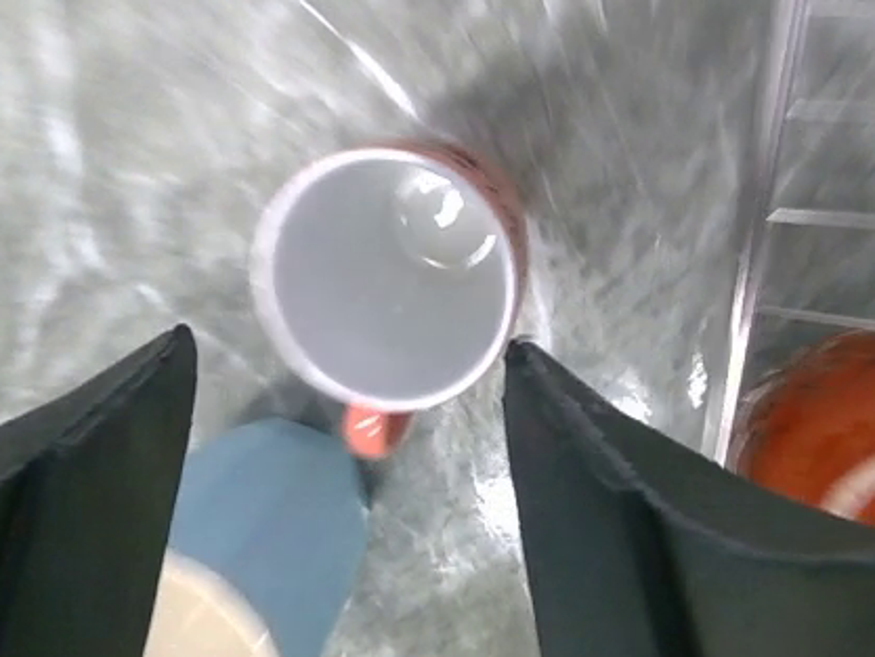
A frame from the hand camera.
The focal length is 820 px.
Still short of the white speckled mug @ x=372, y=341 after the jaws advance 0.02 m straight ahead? Yep
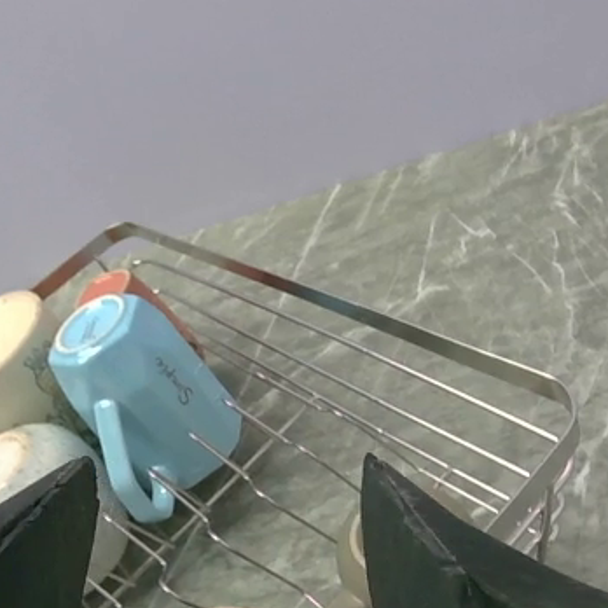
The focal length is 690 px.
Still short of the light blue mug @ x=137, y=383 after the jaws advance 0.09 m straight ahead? Yep
